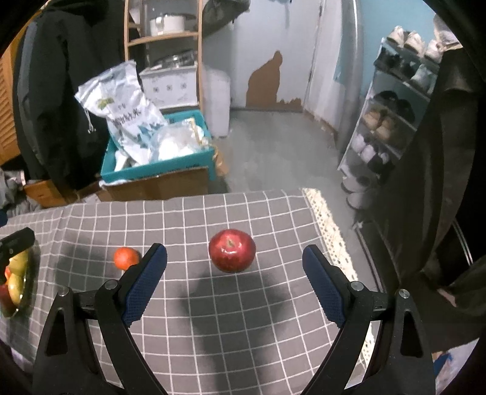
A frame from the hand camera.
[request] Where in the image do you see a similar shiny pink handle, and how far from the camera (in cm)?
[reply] I can't find the similar shiny pink handle in this picture.
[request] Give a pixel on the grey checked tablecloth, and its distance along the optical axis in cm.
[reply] (231, 328), 23.0 centimeters
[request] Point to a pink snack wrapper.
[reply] I can't spot any pink snack wrapper.
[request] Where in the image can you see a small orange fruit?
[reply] (127, 257)
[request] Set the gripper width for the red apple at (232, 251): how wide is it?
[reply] That'd be about 7.1 centimeters.
